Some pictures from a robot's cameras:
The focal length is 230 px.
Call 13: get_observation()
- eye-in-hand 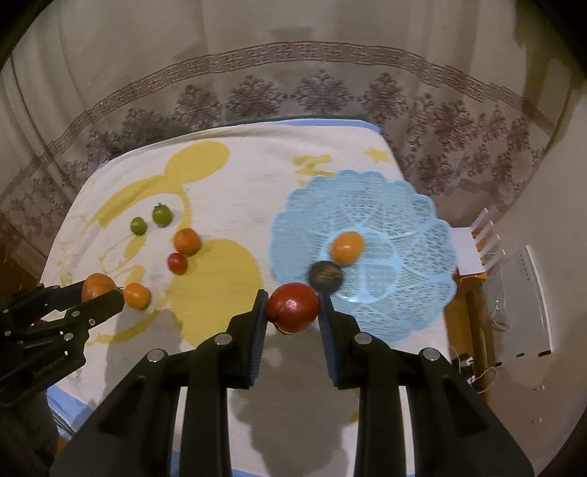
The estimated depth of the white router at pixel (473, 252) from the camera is 71.7 centimeters.
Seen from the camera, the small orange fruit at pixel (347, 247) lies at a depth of 25.0 centimeters.
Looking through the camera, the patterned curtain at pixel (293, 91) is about 44.8 centimeters away.
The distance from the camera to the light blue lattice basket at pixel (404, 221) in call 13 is 27.6 centimeters.
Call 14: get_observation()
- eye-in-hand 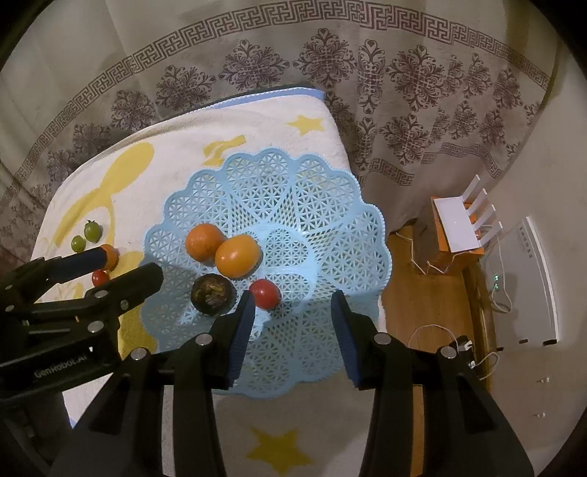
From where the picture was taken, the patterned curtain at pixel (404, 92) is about 34.1 centimeters away.
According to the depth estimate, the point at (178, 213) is 21.0 centimeters from the camera.
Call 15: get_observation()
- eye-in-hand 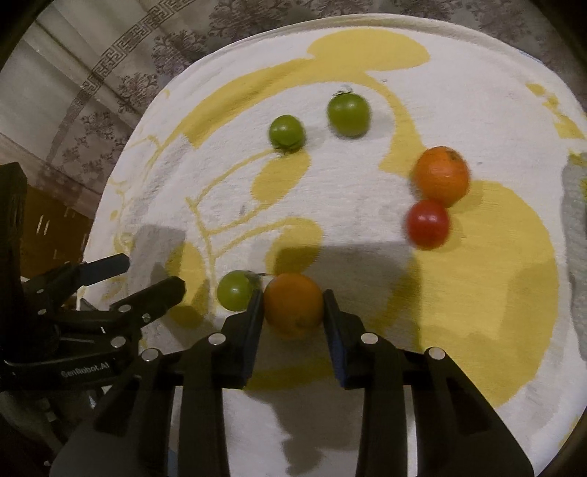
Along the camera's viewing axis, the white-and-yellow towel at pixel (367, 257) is 13.6 centimeters out.
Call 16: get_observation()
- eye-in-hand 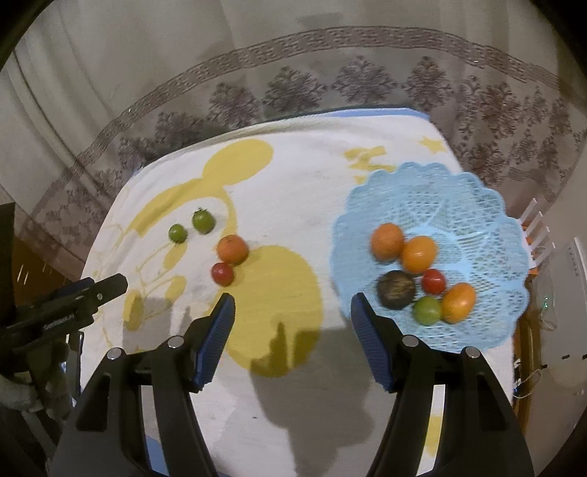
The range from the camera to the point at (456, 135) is 35.0 centimeters.
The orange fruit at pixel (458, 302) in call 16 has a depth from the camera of 15.9 centimeters.
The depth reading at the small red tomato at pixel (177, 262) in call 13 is 27.8 centimeters.
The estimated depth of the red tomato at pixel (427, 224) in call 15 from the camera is 10.8 centimeters.
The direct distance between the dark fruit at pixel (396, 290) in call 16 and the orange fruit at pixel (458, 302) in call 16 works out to 6.4 centimeters.
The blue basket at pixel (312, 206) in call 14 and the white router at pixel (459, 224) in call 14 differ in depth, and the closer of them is the blue basket.
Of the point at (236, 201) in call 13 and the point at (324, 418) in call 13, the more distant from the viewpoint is the point at (236, 201) in call 13.
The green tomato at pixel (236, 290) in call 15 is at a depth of 13.8 centimeters.
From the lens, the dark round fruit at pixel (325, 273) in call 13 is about 24.0 centimeters away.
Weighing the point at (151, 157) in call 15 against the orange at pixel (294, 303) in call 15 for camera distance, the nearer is the orange at pixel (294, 303) in call 15.
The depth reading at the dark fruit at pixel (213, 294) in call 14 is 18.4 centimeters.
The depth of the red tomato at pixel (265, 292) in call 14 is 18.2 centimeters.
